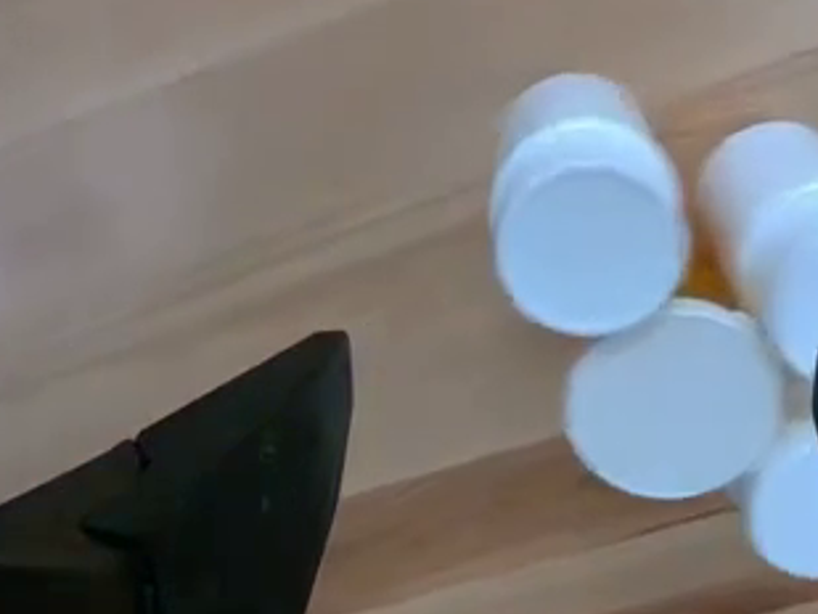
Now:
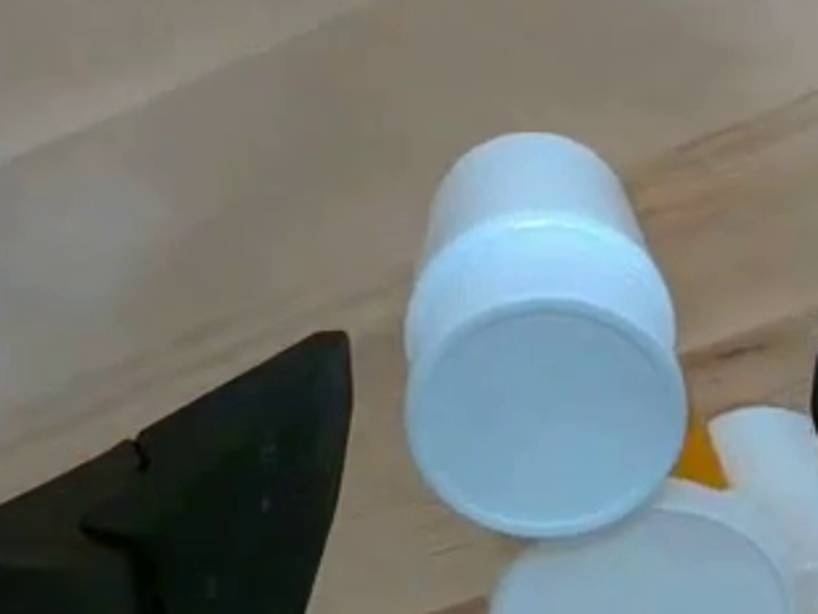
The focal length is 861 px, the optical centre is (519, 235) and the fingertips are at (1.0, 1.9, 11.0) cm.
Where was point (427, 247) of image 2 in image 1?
[500, 151]
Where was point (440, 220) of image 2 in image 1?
[519, 125]
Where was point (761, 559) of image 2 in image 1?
[752, 347]
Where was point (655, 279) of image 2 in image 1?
[666, 170]
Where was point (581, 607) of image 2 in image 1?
[625, 390]
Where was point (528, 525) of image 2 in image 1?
[594, 322]
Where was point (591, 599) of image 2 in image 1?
[632, 384]
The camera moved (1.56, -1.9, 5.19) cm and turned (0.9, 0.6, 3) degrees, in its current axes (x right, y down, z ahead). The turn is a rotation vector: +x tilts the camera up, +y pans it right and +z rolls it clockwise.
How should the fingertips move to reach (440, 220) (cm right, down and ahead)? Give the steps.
Match in image 1: (519, 125)
Lens distortion: small
With the camera's turn undone = (519, 125) rotated by (-0.9, -0.6, -3) degrees = (505, 139)
Disparity in y = 139 - 220 = -81 px
Pixels from centre = 139 - 235 = -96 px
Depth = (focal length * move down - pixels from centre * move ahead) / disparity = (861 * (-1.9) - (-96) * 5.19) / (-81) = (-1635.9 - (-498.24)) / (-81) = -1137.66 / (-81) = 14.0 cm
Right of the camera = (x - centre x) * depth / focal length = (440 - 519) * 14.0 / 861 = -1.3 cm
Down from the camera = (y - centre y) * depth / focal length = (220 - 235) * 14.0 / 861 = -0.2 cm
Offset = (right, down, depth) - fingertips = (-1.3, -0.2, 14.0) - (1.0, 1.9, 11.0) = (-2.3, -2.1, 3.0) cm
Between the fingers? no
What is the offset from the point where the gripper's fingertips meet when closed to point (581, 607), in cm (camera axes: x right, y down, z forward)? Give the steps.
Match in image 1: (625, 390)
Lens distortion: small
With the camera's turn undone = (625, 390) rotated by (-0.9, -0.6, -3) degrees = (624, 398)
Disparity in y = 398 - 607 = -209 px
Pixels from centre = 398 - 235 = 163 px
Depth = (focal length * move down - pixels from centre * move ahead) / disparity = (861 * (-1.9) - 163 * 5.19) / (-209) = (-1635.9 - 845.97) / (-209) = -2481.87 / (-209) = 11.9 cm
Right of the camera = (x - centre x) * depth / focal length = (581 - 519) * 11.9 / 861 = 0.9 cm
Down from the camera = (y - centre y) * depth / focal length = (607 - 235) * 11.9 / 861 = 5.1 cm
Offset = (right, down, depth) - fingertips = (0.9, 5.1, 11.9) - (1.0, 1.9, 11.0) = (-0.1, 3.2, 0.9) cm
Between the fingers? no
